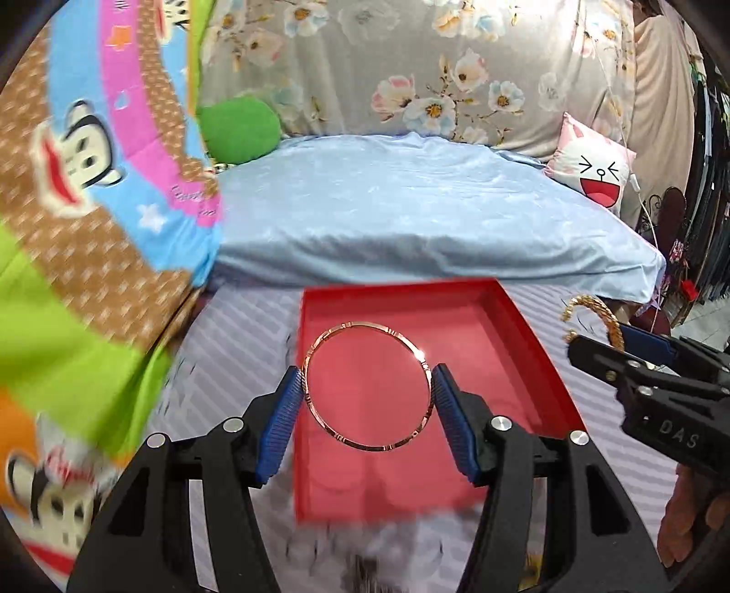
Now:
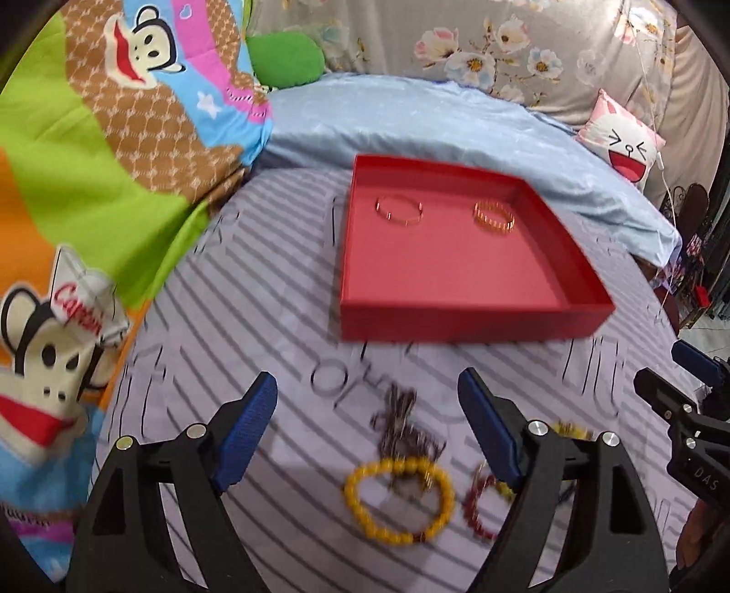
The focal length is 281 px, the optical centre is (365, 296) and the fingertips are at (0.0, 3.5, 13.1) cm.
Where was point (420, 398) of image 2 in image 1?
[386, 561]
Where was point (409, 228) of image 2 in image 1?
[366, 367]
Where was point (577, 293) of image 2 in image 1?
[547, 406]
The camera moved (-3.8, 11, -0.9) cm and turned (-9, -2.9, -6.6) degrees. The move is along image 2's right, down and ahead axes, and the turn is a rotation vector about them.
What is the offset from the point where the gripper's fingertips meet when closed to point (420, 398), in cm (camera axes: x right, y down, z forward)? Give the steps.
Same point in image 1: (386, 561)
Lens distortion: too large to triangulate
Depth ≈ 17.9 cm
Right of the camera ≈ 3.8 cm
Down from the camera ≈ 7.0 cm
Offset = (right, down, depth) - fingertips = (3.8, 7.0, 17.9) - (0.0, 3.5, 13.1) = (3.8, 3.5, 4.8) cm
If I closed now, would that point be between the fingertips? no
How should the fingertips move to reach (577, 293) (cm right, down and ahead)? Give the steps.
Same point in image 1: (547, 406)
Lens distortion: too large to triangulate
Depth ≈ 22.8 cm
Right of the camera ≈ 21.8 cm
Down from the camera ≈ -0.3 cm
Offset = (right, down, depth) - fingertips = (21.8, -0.3, 22.8) - (0.0, 3.5, 13.1) = (21.8, -3.8, 9.7) cm
If I closed now, would that point be between the fingertips? no
